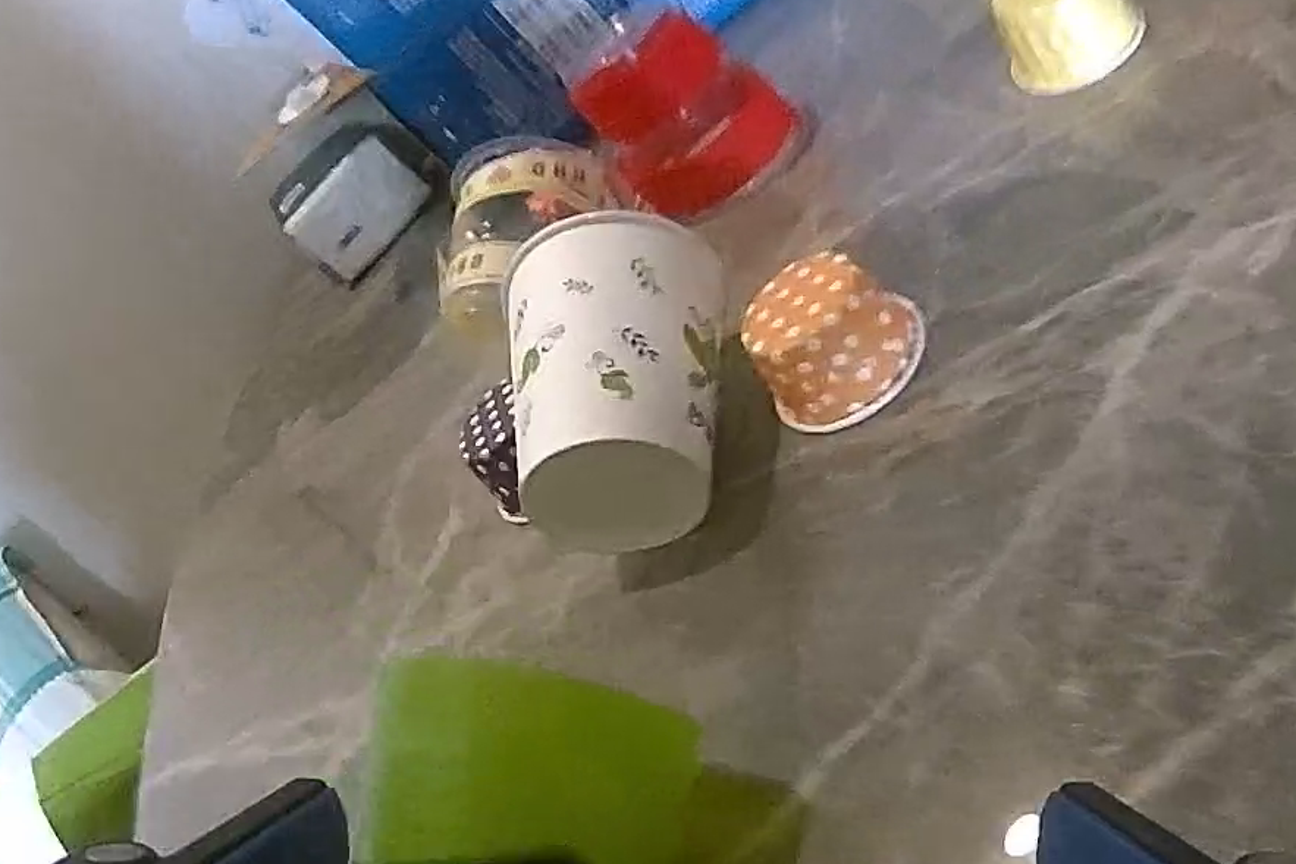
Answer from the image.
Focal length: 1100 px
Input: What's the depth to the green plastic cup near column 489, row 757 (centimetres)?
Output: approximately 20.7 centimetres
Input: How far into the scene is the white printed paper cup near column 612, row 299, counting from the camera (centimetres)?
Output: approximately 29.9 centimetres
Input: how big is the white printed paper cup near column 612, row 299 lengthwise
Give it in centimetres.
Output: approximately 10.1 centimetres
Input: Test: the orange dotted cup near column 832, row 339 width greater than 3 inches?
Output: nope
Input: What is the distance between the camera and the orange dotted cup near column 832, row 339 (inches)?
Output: approximately 11.1 inches
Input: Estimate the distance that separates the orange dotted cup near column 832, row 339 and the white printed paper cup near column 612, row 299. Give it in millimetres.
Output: approximately 63 millimetres
